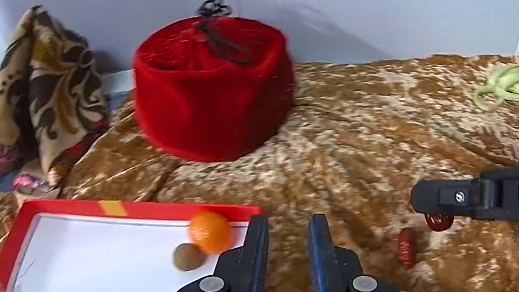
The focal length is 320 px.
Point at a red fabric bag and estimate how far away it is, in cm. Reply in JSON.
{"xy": [213, 78], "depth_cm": 25.3}
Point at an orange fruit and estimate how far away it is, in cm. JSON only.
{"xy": [210, 232], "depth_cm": 21.6}
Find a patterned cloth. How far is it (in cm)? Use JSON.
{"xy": [46, 114], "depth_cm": 26.4}
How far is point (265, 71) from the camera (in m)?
0.271
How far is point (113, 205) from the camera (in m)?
0.240
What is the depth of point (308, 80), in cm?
36.5
